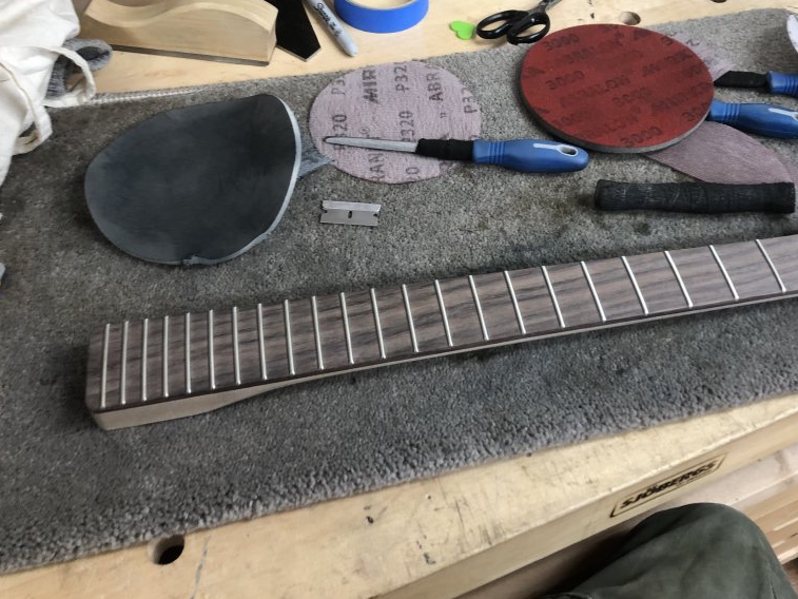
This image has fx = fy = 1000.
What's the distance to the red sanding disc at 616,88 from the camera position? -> 82.9 centimetres.
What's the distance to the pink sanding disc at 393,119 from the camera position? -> 80.4 centimetres.
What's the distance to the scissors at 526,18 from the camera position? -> 88.4 centimetres.
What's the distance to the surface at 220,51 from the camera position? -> 84.5 centimetres.
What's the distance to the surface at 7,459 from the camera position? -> 61.9 centimetres.
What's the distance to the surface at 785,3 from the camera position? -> 93.8 centimetres.
